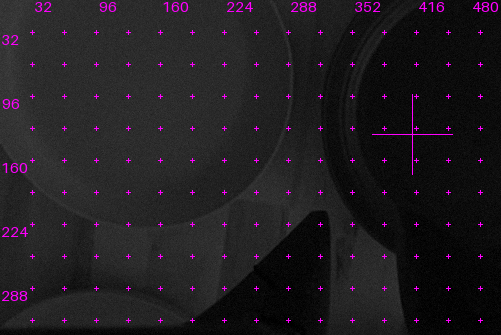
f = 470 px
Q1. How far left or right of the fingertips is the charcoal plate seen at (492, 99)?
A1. 0.099 m to the right, more or less.

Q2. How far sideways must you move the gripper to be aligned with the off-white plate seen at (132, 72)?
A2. Close to 0.130 m to the left.

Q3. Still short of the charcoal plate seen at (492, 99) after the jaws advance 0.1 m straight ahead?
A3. yes

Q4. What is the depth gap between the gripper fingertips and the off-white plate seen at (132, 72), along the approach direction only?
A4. 0.196 m along the approach axis.

